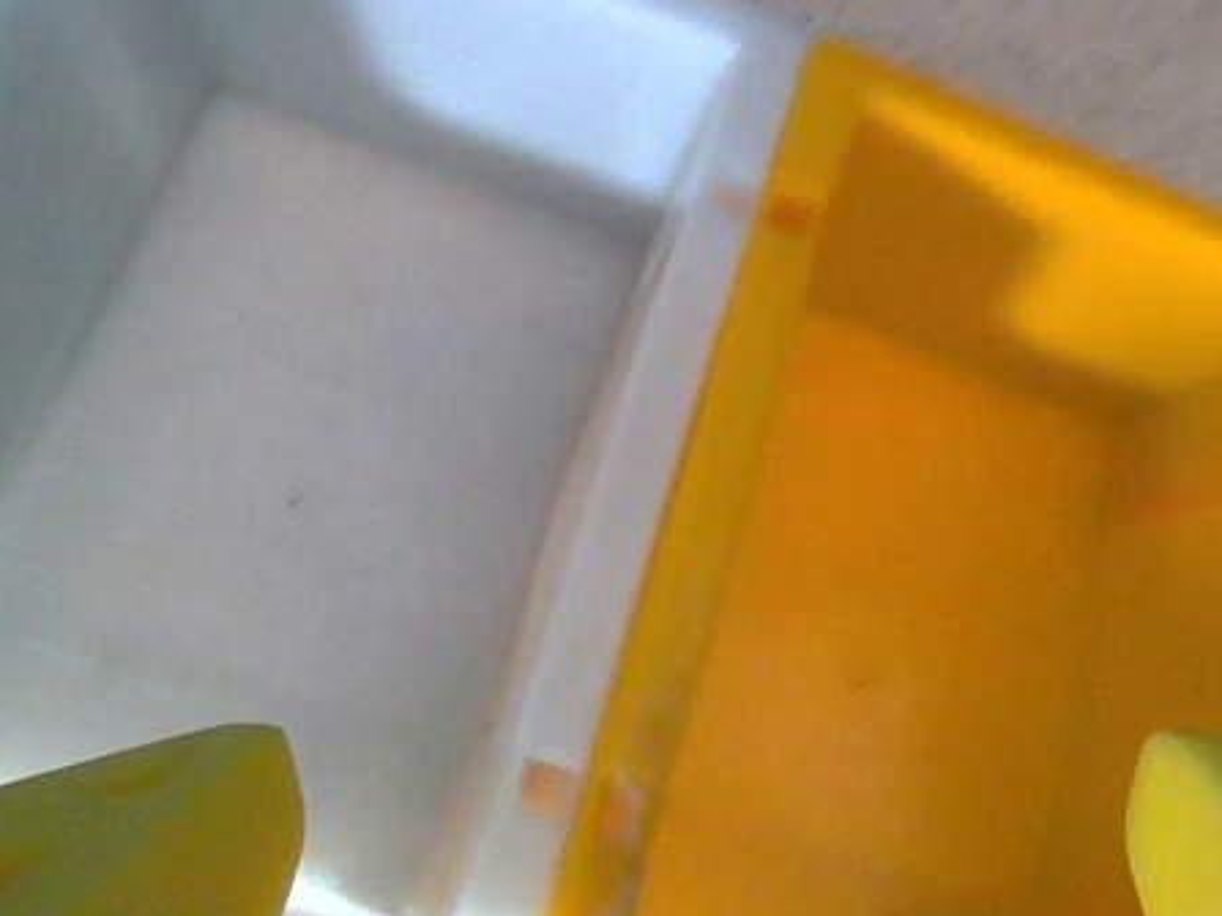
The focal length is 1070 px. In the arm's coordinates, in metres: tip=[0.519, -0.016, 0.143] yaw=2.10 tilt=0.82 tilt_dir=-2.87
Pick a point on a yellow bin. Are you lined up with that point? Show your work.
Yellow bin: pixel (1034, 496)
Where the gripper would land if lowered vertically: (620, 769)
Offset right in the image ≈ 0.109 m
Offset up in the image ≈ 0.057 m
Image right, in the arm's axes = (cos(yaw), sin(yaw)) = (cos(2.10), sin(2.10)) = (-0.505, 0.863)
Image up, in the arm's axes = (-sin(yaw), cos(yaw)) = (-0.863, -0.505)
Move = offset right · image right + offset up · image up = 0.109 · (-0.505, 0.863) + 0.057 · (-0.863, -0.505) = (-0.104, 0.065) m
Target = tip + move = (0.519, -0.016) + (-0.104, 0.065) = (0.415, 0.049) m
Length of the move = √((-0.104)² + 0.065²) = 0.123 m
Lined up (within 0.02 m)? 0.123 ≥ 0.02, so no
